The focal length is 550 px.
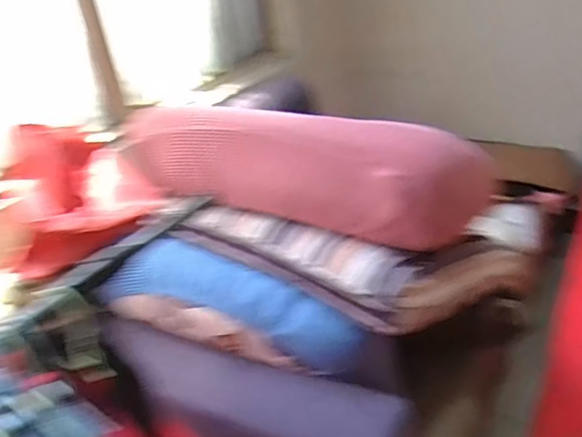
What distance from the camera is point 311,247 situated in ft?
3.240

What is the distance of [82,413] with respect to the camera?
0.534 meters

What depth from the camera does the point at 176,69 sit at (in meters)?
2.100

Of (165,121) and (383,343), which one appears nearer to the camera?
(383,343)

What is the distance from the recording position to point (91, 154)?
158.3 centimetres

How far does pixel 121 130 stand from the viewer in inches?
66.59

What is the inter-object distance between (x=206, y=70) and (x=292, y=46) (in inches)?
20.62

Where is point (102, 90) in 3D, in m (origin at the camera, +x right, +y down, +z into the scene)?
(-0.583, -0.396, 1.727)

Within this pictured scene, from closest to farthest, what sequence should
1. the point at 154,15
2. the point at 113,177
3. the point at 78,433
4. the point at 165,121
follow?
the point at 78,433
the point at 165,121
the point at 113,177
the point at 154,15

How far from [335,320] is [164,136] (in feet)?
1.808

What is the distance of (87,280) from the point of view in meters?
0.562

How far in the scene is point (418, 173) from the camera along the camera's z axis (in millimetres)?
853

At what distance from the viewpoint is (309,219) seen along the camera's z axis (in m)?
1.022

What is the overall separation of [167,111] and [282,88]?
94.7 centimetres

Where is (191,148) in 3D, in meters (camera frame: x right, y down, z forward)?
(-0.213, -0.150, 1.182)

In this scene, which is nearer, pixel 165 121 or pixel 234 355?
pixel 234 355

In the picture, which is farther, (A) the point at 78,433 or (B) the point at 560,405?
(B) the point at 560,405

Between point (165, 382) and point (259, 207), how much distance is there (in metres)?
0.379

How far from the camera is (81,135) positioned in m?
1.643

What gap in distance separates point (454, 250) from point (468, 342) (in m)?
0.245

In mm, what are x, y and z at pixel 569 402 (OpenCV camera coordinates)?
(591, 391, 1129)

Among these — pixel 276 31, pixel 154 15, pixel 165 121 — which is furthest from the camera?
pixel 276 31

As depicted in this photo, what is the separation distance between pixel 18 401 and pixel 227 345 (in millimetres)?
553
